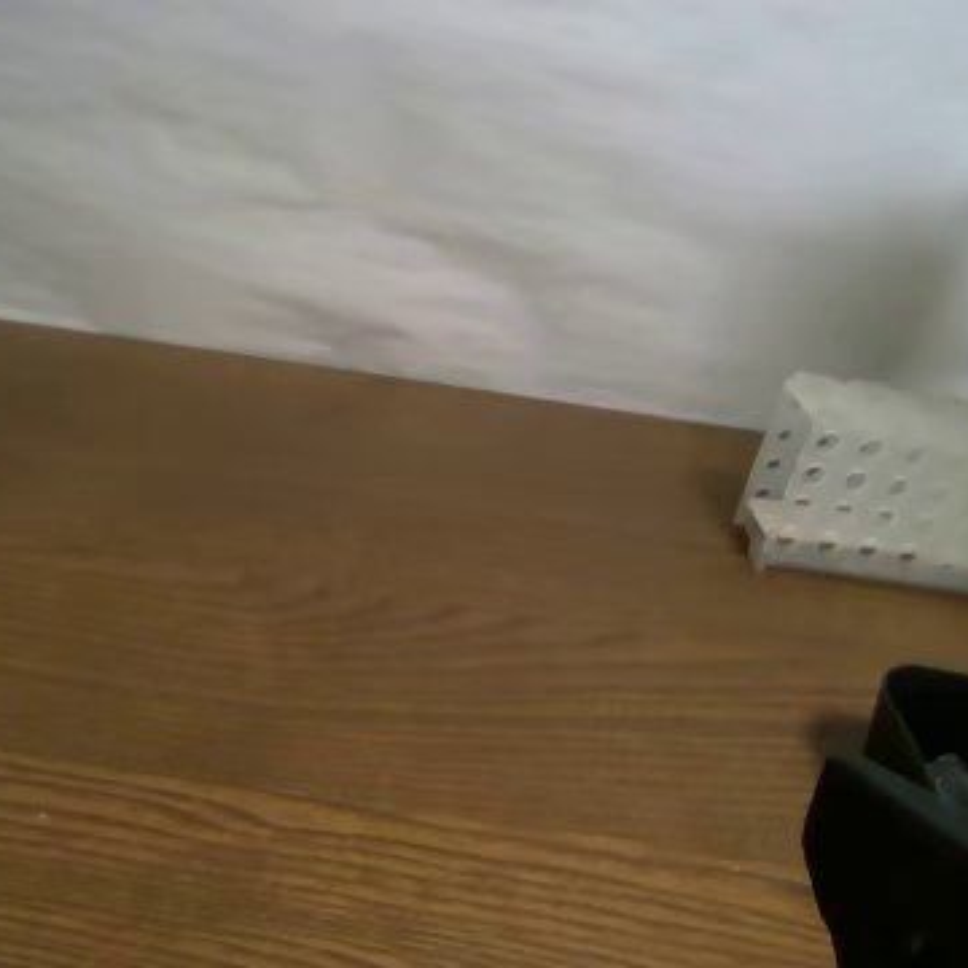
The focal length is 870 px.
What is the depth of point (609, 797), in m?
0.324
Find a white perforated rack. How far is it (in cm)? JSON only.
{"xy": [966, 496], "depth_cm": 44.8}
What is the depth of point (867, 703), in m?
0.386
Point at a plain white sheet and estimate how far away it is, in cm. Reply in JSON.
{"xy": [619, 203], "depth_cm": 56.8}
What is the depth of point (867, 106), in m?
0.526
